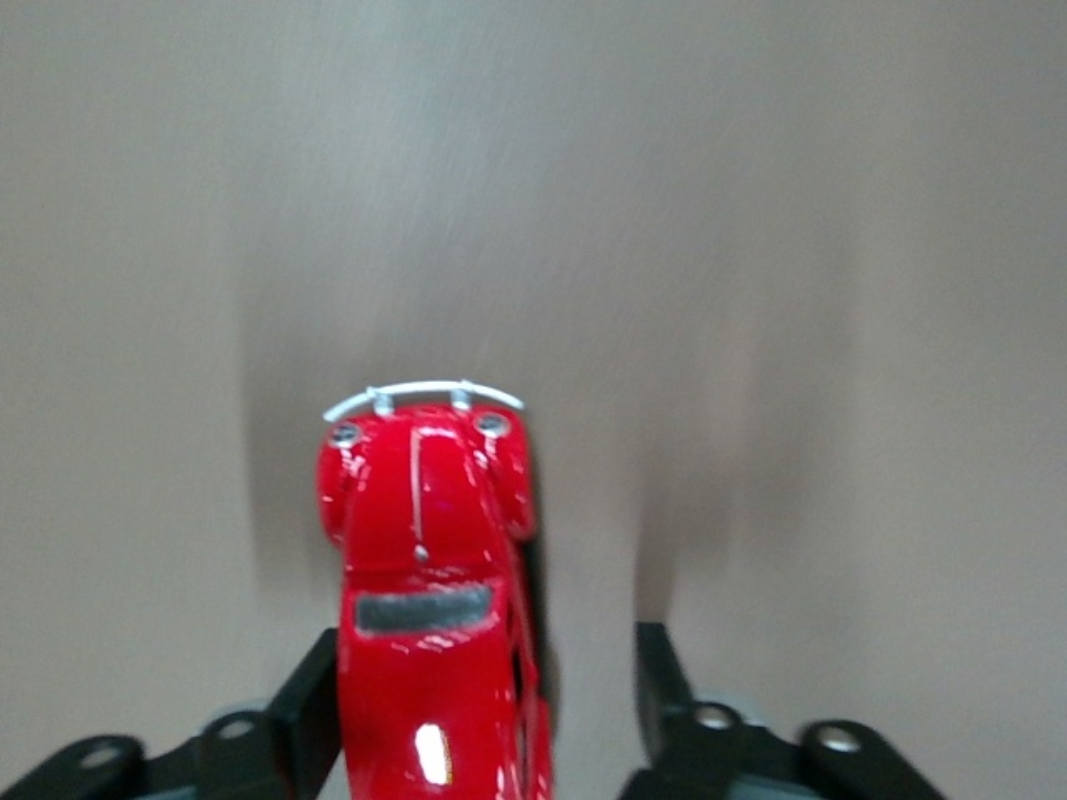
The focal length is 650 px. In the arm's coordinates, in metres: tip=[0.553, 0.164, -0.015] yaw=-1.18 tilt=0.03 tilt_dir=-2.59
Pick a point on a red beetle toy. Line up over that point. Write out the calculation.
Red beetle toy: at (424, 475)
Spot straight below the gripper: (498, 651)
Error right in the image ≈ -0.012 m
Error up in the image ≈ 0.053 m
Image right, in the arm's axes = (cos(yaw), sin(yaw)) = (cos(-1.18), sin(-1.18)) = (0.381, -0.925)
Image up, in the arm's axes = (-sin(yaw), cos(yaw)) = (0.925, 0.381)
Move = error right × image right + error up × image up = -0.012 × (0.381, -0.925) + 0.053 × (0.925, 0.381) = (0.044, 0.031) m
Goal = tip + move = (0.553, 0.164) + (0.044, 0.031) = (0.597, 0.195) m
Length of the move = √(0.044² + 0.031²) = 0.054 m
Already lined up (within 0.02 m)? 0.054 ≥ 0.02, so no
